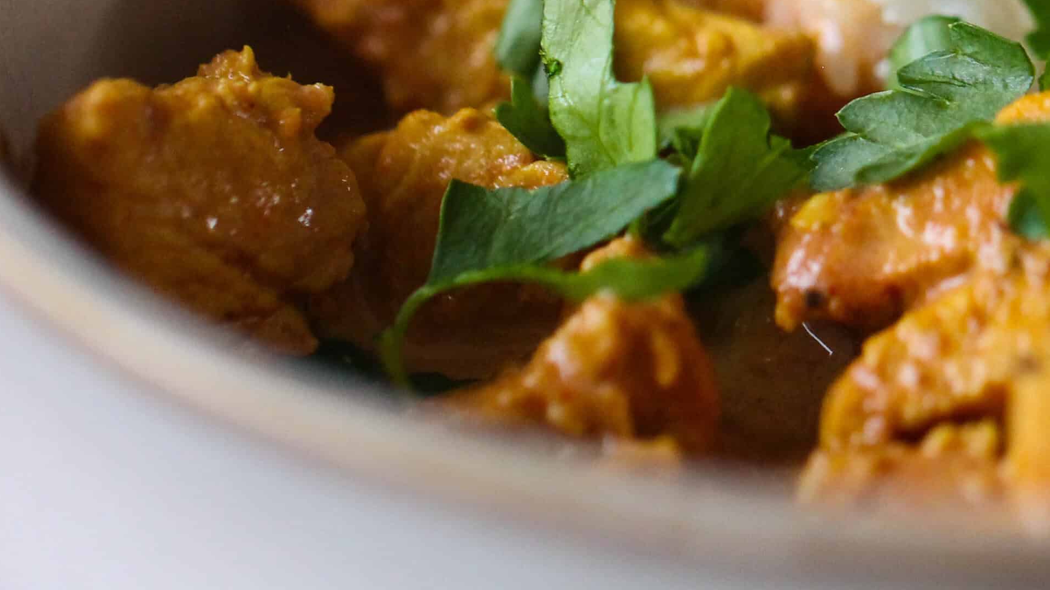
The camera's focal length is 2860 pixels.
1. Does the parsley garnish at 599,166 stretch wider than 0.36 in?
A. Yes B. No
A
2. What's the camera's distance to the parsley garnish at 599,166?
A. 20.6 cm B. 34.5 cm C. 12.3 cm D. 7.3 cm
A
